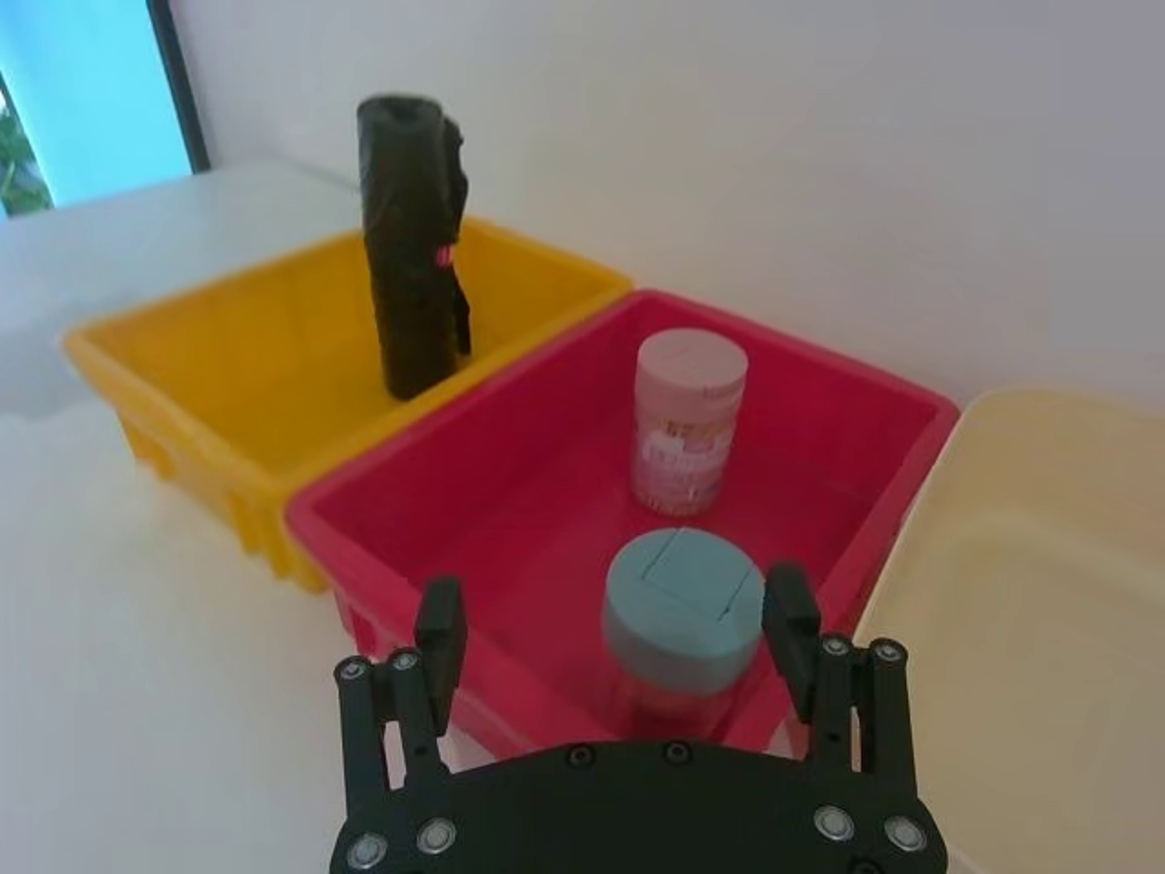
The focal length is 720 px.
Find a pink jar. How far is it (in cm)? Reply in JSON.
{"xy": [688, 377], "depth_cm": 30.8}
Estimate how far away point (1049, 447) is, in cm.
34.2
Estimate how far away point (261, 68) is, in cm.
68.3
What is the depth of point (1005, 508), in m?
0.361
